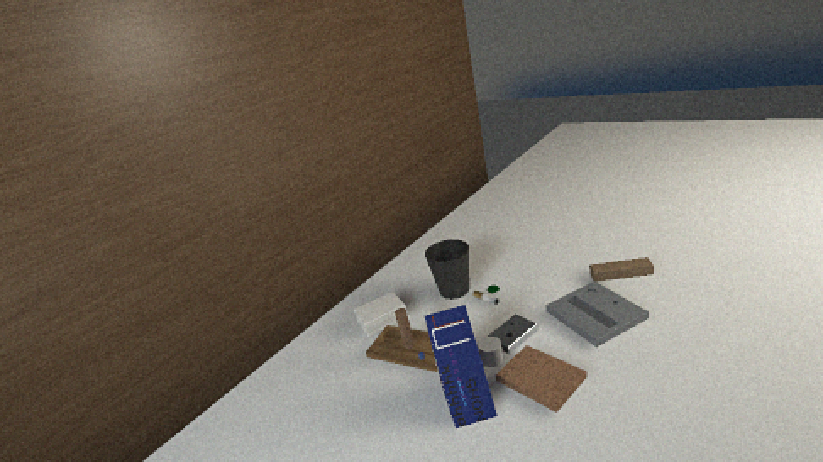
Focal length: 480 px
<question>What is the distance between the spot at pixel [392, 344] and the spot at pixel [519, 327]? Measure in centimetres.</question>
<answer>18 cm.</answer>
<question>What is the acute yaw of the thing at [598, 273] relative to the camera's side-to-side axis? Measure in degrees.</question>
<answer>5 deg.</answer>
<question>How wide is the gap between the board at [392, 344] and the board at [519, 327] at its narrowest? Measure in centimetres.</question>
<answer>4 cm.</answer>
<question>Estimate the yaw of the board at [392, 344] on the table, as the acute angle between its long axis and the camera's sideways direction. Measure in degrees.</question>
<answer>28 deg.</answer>
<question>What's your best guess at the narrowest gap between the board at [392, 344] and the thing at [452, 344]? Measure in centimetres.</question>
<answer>1 cm.</answer>
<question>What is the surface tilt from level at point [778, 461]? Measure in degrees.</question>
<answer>0 deg.</answer>
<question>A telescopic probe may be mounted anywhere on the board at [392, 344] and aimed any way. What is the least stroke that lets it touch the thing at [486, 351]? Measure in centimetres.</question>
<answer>4 cm.</answer>
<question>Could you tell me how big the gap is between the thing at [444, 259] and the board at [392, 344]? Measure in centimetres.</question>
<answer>9 cm.</answer>
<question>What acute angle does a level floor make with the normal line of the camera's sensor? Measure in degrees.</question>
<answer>26 deg.</answer>
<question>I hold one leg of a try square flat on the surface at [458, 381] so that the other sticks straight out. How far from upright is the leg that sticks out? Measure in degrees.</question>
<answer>52 deg.</answer>
